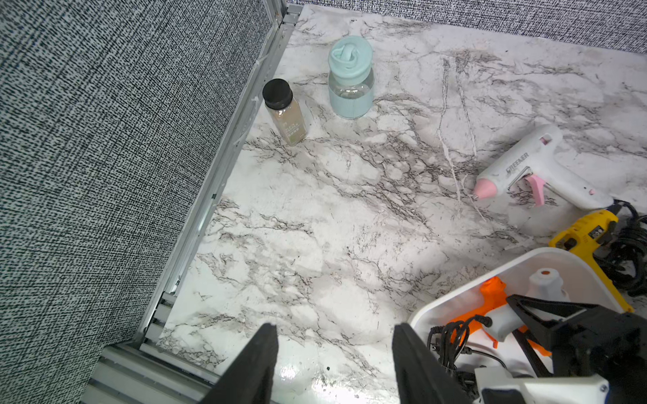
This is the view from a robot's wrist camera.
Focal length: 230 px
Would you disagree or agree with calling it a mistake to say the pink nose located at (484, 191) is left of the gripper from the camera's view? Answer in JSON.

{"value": "agree"}

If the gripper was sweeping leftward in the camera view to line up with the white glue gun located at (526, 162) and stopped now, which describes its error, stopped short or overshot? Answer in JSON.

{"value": "overshot"}

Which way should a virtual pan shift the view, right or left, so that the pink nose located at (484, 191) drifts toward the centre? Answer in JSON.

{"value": "right"}

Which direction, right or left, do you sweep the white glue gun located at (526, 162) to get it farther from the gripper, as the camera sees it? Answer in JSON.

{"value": "right"}

